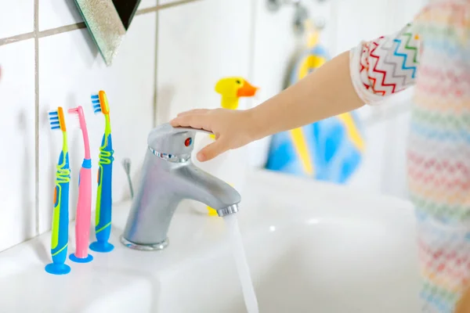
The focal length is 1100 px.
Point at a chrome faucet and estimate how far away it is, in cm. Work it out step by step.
Position in the image: (171, 188)
Endpoints: (138, 249), (200, 130)
Size in the image = sqrt((200 - 138)^2 + (249 - 130)^2) = 134 px
Actual size ≈ 14.2 cm
Depth = focal length * actual size / size in the image = 1100 * 14.2 / 134 = 116.6 cm
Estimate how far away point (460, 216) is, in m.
0.989
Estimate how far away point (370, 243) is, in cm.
131.0
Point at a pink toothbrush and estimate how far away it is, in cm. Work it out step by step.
Position in the image: (84, 196)
Endpoints: (82, 109), (82, 262)
Size in the image = 262 - 109 = 153 px
Actual size ≈ 16.0 cm
Depth = focal length * actual size / size in the image = 1100 * 16.0 / 153 = 115.0 cm
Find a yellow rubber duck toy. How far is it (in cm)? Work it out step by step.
Position in the image: (233, 98)
Endpoints: (209, 214), (237, 77)
Size in the image = sqrt((237 - 209)^2 + (214 - 77)^2) = 140 px
Actual size ≈ 17.0 cm
Depth = focal length * actual size / size in the image = 1100 * 17.0 / 140 = 133.6 cm
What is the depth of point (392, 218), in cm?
133.4
